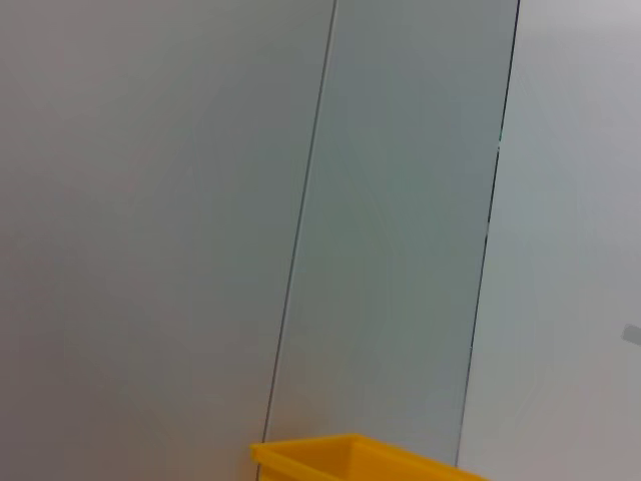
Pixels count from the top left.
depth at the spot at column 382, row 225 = 64.2 centimeters.
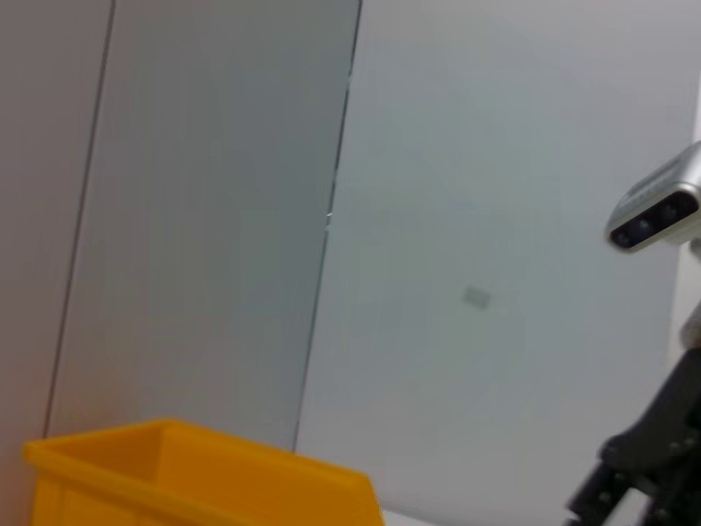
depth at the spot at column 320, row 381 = 81.8 centimeters.
